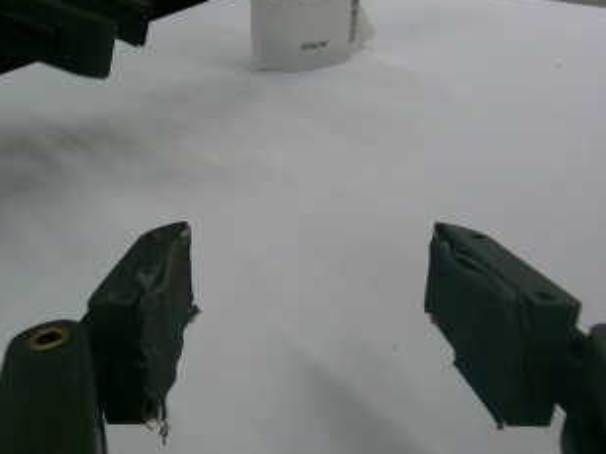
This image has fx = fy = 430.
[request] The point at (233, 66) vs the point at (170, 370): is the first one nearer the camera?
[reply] no
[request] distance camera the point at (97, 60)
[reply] 199 mm
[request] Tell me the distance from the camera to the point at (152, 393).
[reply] 71 mm
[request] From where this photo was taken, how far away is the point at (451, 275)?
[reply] 90 mm
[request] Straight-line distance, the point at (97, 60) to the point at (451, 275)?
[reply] 191 mm
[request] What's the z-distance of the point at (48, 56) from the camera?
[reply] 192 mm
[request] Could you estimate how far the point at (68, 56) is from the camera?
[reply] 194 mm
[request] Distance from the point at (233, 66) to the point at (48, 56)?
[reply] 161 mm
